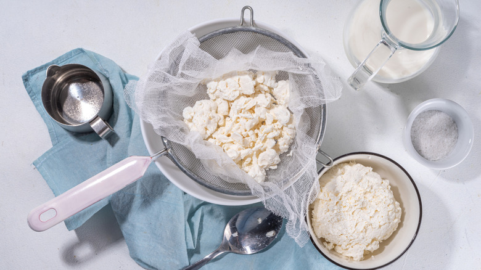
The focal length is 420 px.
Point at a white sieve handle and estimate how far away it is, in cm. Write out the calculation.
Pixel: (87, 193)
Endpoints: (28, 225), (154, 157)
Span in the image = √((154 - 28)² + (225 - 157)²) = 143 px
Real span ≈ 13.8 cm
Depth = focal length · real span / span in the image = 420 · 13.8 / 143 = 40.5 cm
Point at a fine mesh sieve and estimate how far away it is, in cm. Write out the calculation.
Pixel: (221, 50)
Endpoints: (219, 191), (250, 8)
Span in the image = √((250 - 219)² + (191 - 8)²) = 186 px
Real span ≈ 20.4 cm
Depth = focal length · real span / span in the image = 420 · 20.4 / 186 = 46.1 cm
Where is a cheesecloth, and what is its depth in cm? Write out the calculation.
Pixel: (187, 90)
Endpoints: (153, 62), (316, 171)
Span in the image = √((316 - 153)² + (171 - 62)²) = 196 px
Real span ≈ 20.9 cm
Depth = focal length · real span / span in the image = 420 · 20.9 / 196 = 44.8 cm
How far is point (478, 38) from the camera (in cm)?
53.0
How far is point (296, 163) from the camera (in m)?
0.46
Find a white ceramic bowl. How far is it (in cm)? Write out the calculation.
Pixel: (461, 130)
Endpoints: (437, 98), (449, 167)
Span in the image = √((449 - 437)² + (167 - 98)²) = 70 px
Real span ≈ 8.3 cm
Depth = focal length · real span / span in the image = 420 · 8.3 / 70 = 49.8 cm
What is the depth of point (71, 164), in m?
0.51
